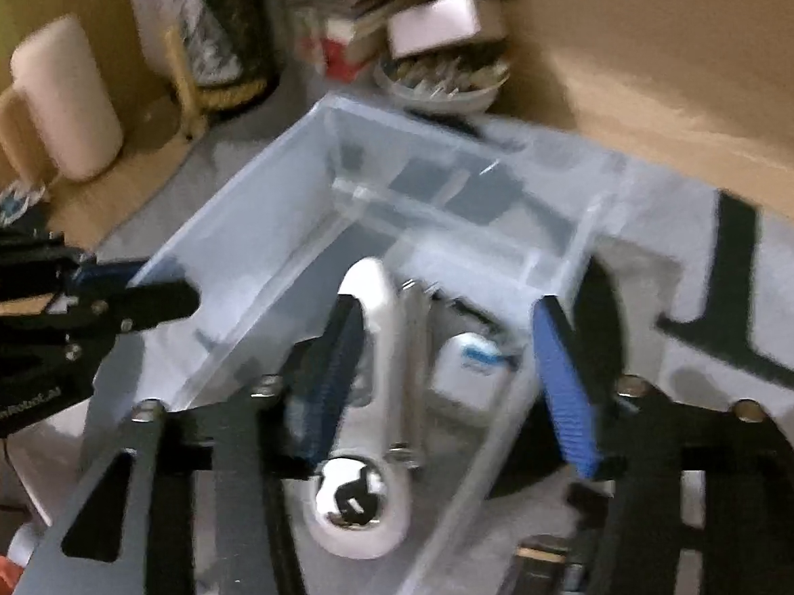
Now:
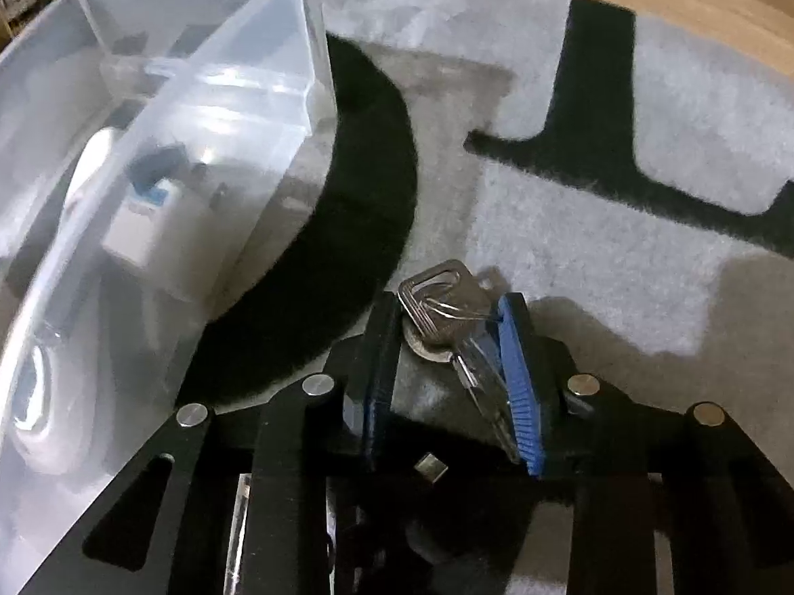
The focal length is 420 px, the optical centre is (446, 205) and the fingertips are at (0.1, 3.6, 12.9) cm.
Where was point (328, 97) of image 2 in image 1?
[577, 281]
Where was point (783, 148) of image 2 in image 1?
out of view
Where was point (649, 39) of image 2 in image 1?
[766, 238]
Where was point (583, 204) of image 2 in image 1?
[720, 371]
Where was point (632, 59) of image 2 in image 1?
[754, 255]
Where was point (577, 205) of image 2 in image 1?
[716, 371]
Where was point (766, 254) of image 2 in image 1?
out of view
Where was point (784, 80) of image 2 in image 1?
out of view
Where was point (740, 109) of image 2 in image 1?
out of view
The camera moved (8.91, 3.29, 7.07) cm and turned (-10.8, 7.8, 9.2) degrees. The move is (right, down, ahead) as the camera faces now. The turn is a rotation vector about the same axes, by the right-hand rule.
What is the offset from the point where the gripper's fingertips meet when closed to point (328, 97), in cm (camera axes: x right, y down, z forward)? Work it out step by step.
Same point in image 1: (577, 281)
Lens distortion: small
With the camera's turn undone = (577, 281) rotated by (10.8, -7.8, -9.2) degrees = (519, 184)
Parallax in x = 519 - 328 = 191 px
Pixels from centre = 519 - 446 = 73 px
Depth = (focal length * move right - pixels from centre * move ahead) / parallax = (420 * 8.91 - 73 * 7.07) / 191 = (3742.2 - 516.11) / 191 = 3226.09 / 191 = 16.9 cm
Right of the camera ≈ -5.0 cm
Down from the camera ≈ -4.6 cm
Offset = (right, down, depth) - fingertips = (-5.0, -4.6, 16.9) - (0.1, 3.6, 12.9) = (-5.1, -8.2, 4.0) cm
Is that point where the fingertips would close? no
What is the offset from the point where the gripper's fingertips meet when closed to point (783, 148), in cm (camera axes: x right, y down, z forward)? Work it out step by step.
Same point in image 1: out of view, so can't triangulate
Depth by eye ≈ 16.9 cm
Right of the camera ≈ 18.0 cm
Down from the camera ≈ -3.0 cm
Offset = (right, down, depth) - fingertips = (18.0, -3.0, 16.9) - (0.1, 3.6, 12.9) = (17.9, -6.6, 4.0) cm
Is that point where the fingertips would close? no
